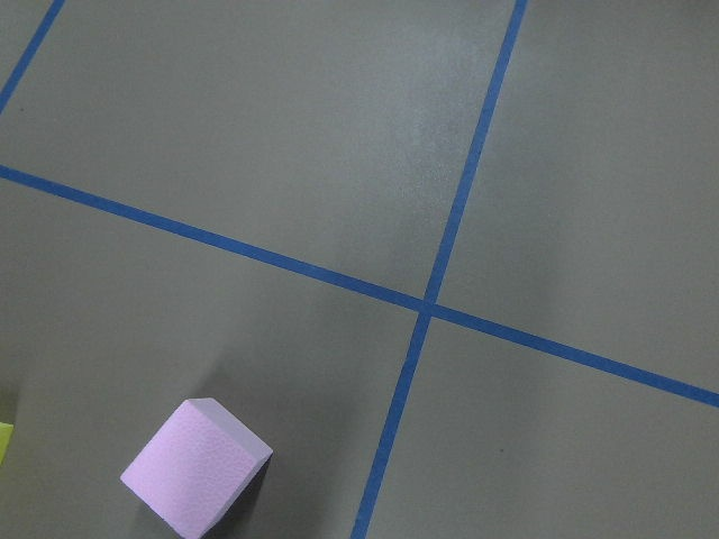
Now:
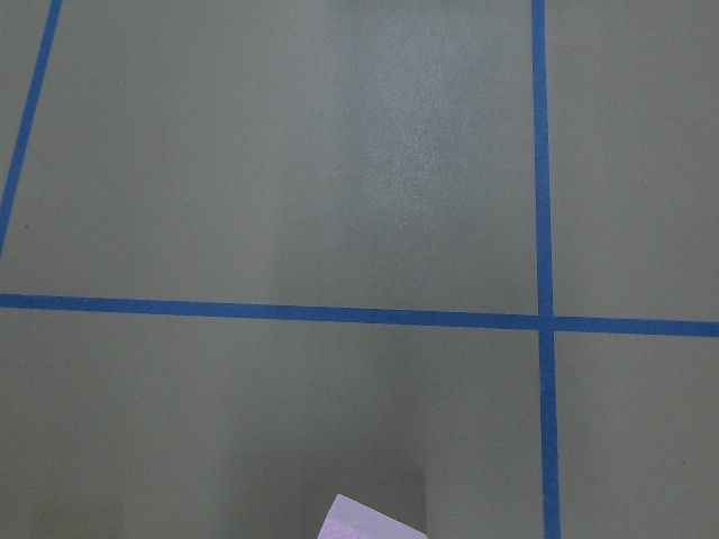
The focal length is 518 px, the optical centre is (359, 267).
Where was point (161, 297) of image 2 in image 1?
[116, 198]
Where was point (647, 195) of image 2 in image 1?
[546, 228]
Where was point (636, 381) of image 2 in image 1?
[485, 375]
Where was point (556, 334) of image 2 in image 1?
[432, 319]
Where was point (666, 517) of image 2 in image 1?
[473, 490]
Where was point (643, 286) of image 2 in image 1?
[516, 301]
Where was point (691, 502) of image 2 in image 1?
[497, 484]
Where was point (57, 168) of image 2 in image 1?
[63, 67]
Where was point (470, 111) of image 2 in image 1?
[422, 117]
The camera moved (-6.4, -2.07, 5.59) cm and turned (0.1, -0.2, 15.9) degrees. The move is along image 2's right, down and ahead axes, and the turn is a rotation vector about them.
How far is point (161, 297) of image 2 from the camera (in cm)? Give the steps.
Match in image 1: (116, 198)
Lens distortion: small
With the camera's turn undone = (116, 198) rotated by (-0.1, 0.2, -15.9) degrees = (109, 268)
Disparity in x = 109 - 161 = -52 px
Pixels from centre = 109 - 359 = -250 px
Depth = (focal length * move right - pixels from centre * move ahead) / disparity = (518 * (-6.4) - (-250) * 5.59) / (-52) = (-3315.2 - (-1397.5)) / (-52) = -1917.7 / (-52) = 36.9 cm
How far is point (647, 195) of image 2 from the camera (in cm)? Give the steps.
Match in image 1: (546, 228)
Lens distortion: small
With the camera's turn undone = (546, 228) rotated by (-0.1, 0.2, -15.9) degrees = (530, 179)
Disparity in x = 530 - 647 = -117 px
Pixels from centre = 530 - 359 = 171 px
Depth = (focal length * move right - pixels from centre * move ahead) / disparity = (518 * (-6.4) - 171 * 5.59) / (-117) = (-3315.2 - 955.89) / (-117) = -4271.09 / (-117) = 36.5 cm
